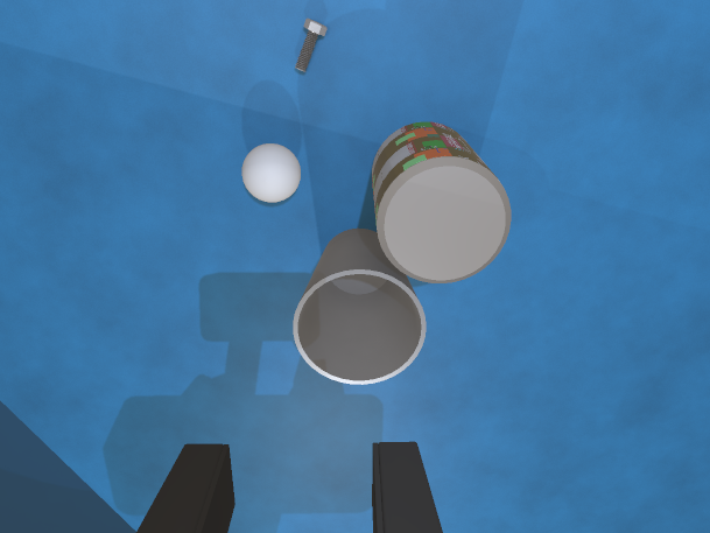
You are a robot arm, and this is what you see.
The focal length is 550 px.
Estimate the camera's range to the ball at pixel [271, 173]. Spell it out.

thirty-six centimetres

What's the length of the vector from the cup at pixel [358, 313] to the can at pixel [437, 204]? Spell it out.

fourteen centimetres

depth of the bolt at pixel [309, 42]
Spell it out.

thirty-six centimetres

